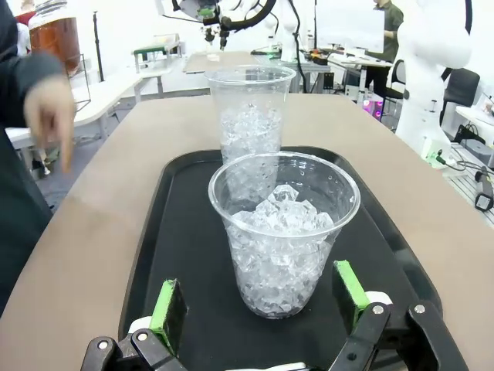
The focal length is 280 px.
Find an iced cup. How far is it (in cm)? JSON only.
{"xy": [279, 278], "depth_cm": 16.7}
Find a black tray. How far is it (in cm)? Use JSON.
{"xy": [225, 336], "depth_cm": 19.4}
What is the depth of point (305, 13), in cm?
291.1
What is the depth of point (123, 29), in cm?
278.5
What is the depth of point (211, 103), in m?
0.65
